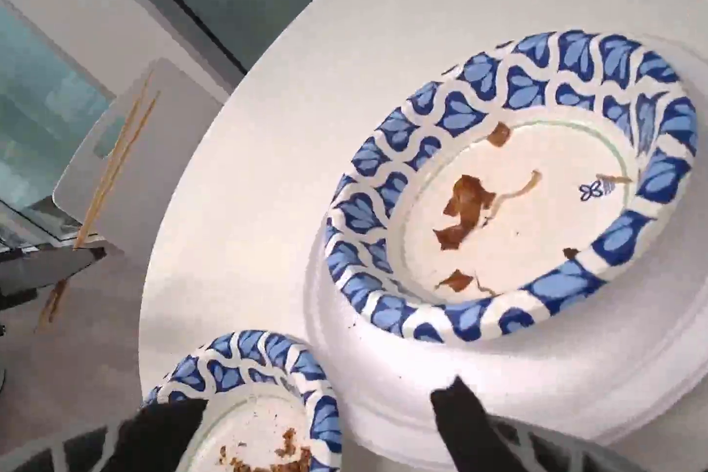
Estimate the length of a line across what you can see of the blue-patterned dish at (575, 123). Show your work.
Real size ~ 16.9 cm
Edge pixels: (339, 290), (681, 85)
Size in the image = sqrt((681 - 339)**2 + (290 - 85)**2) = 399 px
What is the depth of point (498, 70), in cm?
25.9
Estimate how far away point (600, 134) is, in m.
0.227
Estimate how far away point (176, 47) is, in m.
1.234
